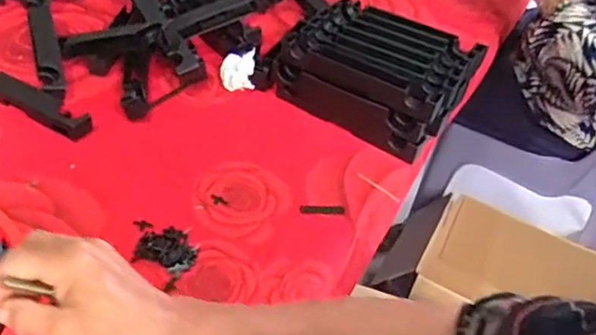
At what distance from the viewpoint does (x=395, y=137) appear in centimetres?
71.1

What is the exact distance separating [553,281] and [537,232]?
10.5 centimetres

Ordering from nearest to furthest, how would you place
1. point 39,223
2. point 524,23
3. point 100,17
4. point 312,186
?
point 39,223
point 312,186
point 100,17
point 524,23

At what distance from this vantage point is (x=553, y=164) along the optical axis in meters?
1.075

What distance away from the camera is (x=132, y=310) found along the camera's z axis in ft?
1.141

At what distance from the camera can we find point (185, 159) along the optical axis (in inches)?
26.38

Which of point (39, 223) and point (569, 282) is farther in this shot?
point (569, 282)

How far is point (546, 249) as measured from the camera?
117.2cm

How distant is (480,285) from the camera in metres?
1.234

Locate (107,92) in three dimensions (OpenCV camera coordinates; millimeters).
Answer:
(-246, -97, 745)

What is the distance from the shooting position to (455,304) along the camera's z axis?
1.052 meters

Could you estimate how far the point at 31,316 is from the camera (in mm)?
351

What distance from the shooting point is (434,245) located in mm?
1218

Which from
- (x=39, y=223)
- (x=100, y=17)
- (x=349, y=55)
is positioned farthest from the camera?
(x=100, y=17)

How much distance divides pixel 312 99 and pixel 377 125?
0.295 feet

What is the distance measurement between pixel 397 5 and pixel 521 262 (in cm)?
53.9

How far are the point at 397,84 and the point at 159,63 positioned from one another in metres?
0.305

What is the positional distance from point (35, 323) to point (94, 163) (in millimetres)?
321

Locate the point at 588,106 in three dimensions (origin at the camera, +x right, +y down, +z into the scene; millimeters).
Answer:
(376, -81, 829)

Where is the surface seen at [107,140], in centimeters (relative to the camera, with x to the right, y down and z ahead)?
(-22.3, -3.1, 67.7)

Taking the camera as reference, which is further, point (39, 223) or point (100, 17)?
point (100, 17)

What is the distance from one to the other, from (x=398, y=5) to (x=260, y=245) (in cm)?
61.5

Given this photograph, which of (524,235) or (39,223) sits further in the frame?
(524,235)
